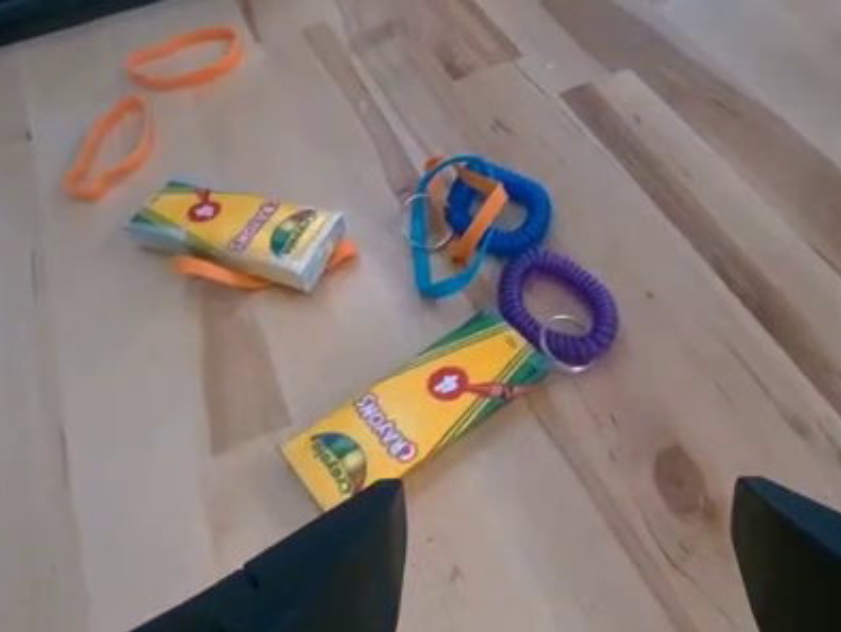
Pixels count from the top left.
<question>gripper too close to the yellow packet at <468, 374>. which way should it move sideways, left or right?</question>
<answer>right</answer>
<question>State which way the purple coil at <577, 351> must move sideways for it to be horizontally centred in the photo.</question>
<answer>left</answer>
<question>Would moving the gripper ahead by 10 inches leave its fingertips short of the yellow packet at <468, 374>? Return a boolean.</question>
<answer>False</answer>
